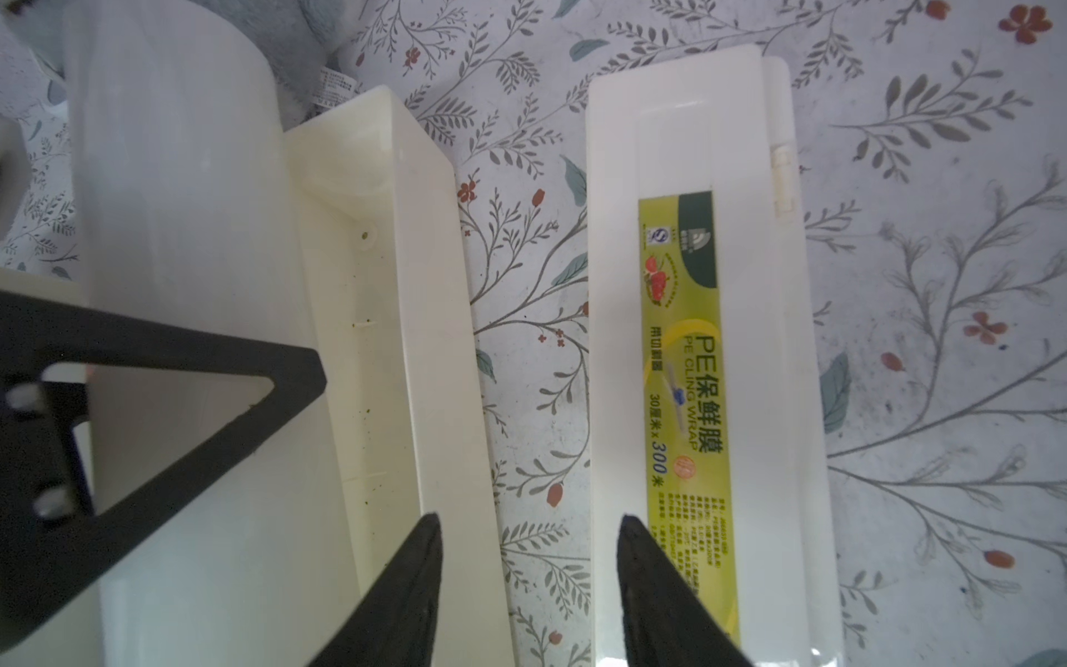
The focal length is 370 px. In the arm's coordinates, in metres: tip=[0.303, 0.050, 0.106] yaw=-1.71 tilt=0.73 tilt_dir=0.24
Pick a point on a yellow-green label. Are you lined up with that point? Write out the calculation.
Yellow-green label: pixel (687, 443)
Spot straight below the gripper: (592, 478)
Error right in the image: about 0.043 m
Error up in the image: about 0.019 m
Image right, in the arm's axes = (cos(yaw), sin(yaw)) = (cos(-1.71), sin(-1.71)) = (-0.139, -0.990)
Image up, in the arm's axes = (-sin(yaw), cos(yaw)) = (0.990, -0.139)
Move = error right * image right + error up * image up = 0.043 * (-0.139, -0.990) + 0.019 * (0.990, -0.139) = (0.013, -0.045) m
Goal = tip + move = (0.303, 0.050) + (0.013, -0.045) = (0.316, 0.005) m
Length of the move = sqrt(0.013^2 + (-0.045)^2) = 0.047 m
Lined up (within 0.02 m)? 0.047 >= 0.02, so no
